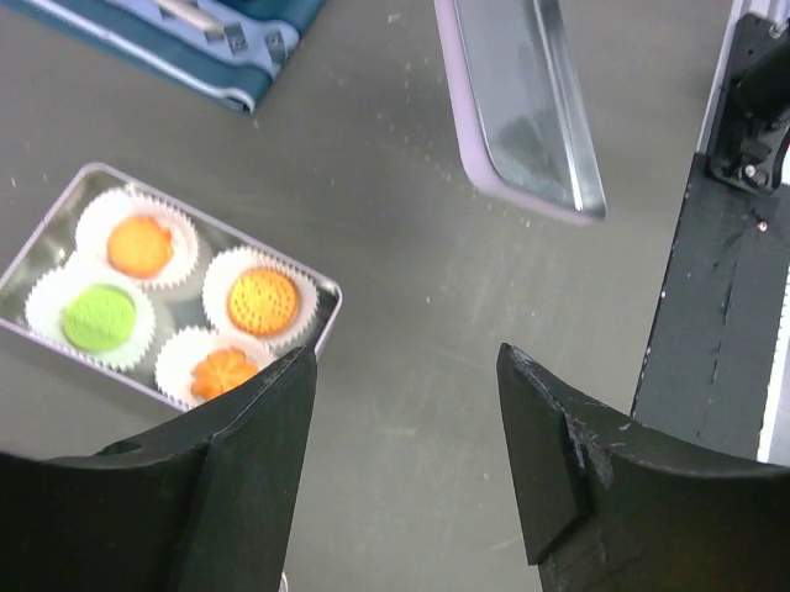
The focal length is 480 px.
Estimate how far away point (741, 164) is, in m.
0.45
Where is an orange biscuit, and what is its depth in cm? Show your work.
Position in the image: (226, 369)
Edge pixels: (190, 390), (246, 356)
Span in pixels = √((246 - 190)² + (390 - 356)²) = 66 px
Physical span ≈ 4.2 cm
Depth = focal length × physical span / span in pixels = 480 × 4.2 / 66 = 30.5 cm
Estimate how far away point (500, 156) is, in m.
0.18
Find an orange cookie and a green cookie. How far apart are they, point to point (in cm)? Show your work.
Orange cookie: pixel (138, 246), depth ≈ 33.7 cm
Green cookie: pixel (96, 321), depth ≈ 32.6 cm
Gap across the image ≈ 5.7 cm
Depth gap = 33.7 - 32.6 = 1.1 cm
Total distance = √(gap across the image² + depth gap²) = √(5.7² + 1.1²) = 5.8 cm
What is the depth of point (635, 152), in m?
0.45
